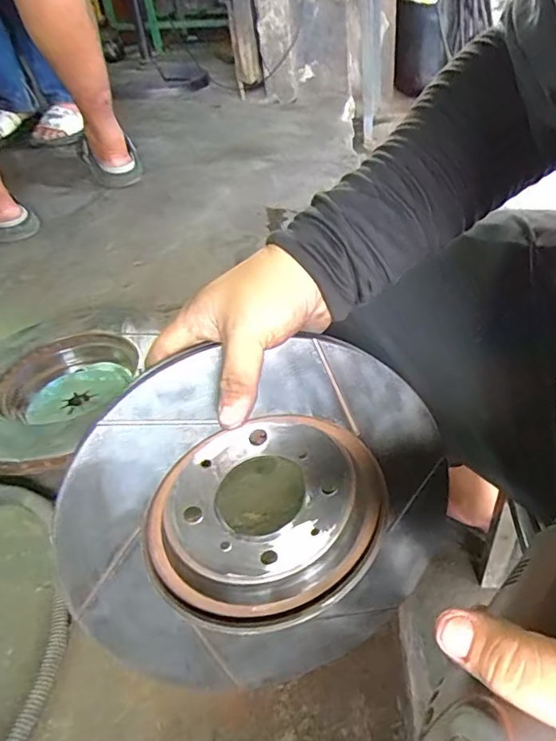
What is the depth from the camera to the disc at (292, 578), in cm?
35.7
